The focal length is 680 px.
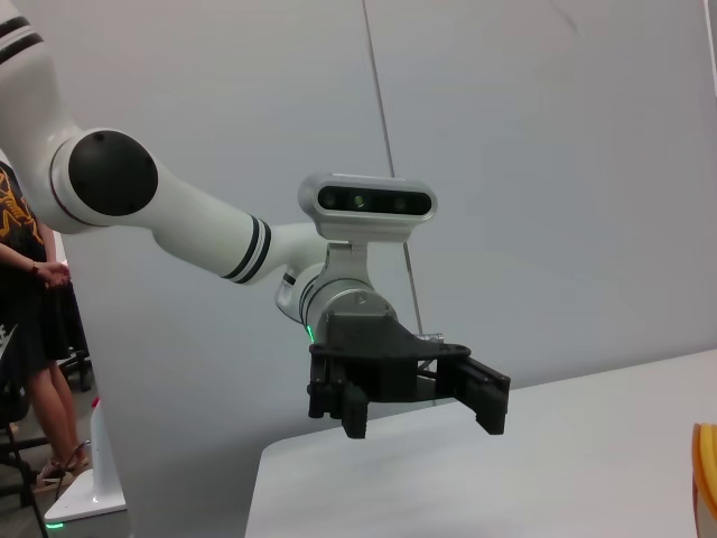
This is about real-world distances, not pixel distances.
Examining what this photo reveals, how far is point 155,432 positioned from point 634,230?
66.1cm

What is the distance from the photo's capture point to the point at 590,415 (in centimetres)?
73.0

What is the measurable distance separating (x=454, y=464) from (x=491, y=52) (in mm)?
495

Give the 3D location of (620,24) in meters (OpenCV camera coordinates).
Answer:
(0.316, -0.307, 0.853)

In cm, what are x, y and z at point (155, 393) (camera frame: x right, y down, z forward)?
(-26.3, 15.4, 85.0)

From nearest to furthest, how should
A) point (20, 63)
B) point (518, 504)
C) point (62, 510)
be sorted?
point (20, 63)
point (518, 504)
point (62, 510)

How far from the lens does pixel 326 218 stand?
0.466 meters

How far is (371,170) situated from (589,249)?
30.0cm

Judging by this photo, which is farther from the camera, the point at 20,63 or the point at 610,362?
the point at 610,362

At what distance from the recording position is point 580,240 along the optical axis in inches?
34.49

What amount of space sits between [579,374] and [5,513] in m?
2.341

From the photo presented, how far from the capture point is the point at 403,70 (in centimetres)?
83.0

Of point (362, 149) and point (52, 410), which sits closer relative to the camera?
point (362, 149)

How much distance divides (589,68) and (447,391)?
574 millimetres

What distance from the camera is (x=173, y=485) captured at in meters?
0.862

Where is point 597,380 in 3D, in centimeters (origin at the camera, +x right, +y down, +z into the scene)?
(28.6, 13.6, 84.4)

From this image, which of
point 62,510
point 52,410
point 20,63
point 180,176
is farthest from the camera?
point 52,410

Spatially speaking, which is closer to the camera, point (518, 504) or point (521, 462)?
point (518, 504)

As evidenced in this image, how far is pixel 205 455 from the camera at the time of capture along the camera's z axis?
2.825 feet

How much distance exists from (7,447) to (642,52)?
2.886 m

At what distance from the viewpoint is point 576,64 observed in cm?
85.2

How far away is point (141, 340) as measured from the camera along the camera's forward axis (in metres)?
0.843

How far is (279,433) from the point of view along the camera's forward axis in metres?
0.864
